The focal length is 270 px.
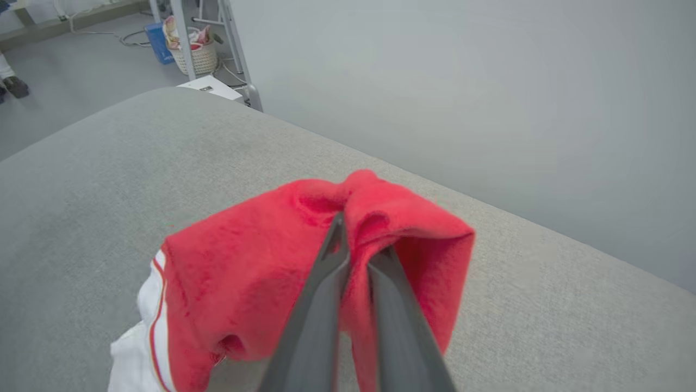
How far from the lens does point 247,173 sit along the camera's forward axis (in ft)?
1.257

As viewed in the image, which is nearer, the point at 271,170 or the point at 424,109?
the point at 271,170

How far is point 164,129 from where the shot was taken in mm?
466

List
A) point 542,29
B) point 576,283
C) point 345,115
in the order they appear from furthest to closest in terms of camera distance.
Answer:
1. point 345,115
2. point 542,29
3. point 576,283

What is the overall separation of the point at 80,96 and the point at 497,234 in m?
2.001

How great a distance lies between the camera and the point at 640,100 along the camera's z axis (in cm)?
32.2

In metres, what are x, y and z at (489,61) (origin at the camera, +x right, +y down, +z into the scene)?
(0.221, -0.203, 0.406)

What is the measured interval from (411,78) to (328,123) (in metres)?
0.284

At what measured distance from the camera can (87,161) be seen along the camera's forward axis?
0.410 meters

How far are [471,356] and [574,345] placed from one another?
0.103 metres

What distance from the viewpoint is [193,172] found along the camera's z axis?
38.5cm

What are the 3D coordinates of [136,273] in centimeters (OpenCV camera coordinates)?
(-22.7, 8.6, 28.3)

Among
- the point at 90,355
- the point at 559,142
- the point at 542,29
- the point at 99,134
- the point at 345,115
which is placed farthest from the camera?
the point at 345,115

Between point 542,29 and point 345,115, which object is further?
point 345,115

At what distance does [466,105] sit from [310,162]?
293 mm

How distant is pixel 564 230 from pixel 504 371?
0.391 meters

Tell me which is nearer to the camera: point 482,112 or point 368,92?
point 482,112

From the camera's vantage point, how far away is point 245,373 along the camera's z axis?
22.2 centimetres

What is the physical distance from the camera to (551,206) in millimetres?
481

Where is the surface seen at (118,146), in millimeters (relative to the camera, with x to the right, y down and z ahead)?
(-378, -78, 435)

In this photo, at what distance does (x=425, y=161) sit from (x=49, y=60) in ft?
8.757

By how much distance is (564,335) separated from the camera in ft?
0.805

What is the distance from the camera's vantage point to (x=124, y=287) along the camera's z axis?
0.273 m
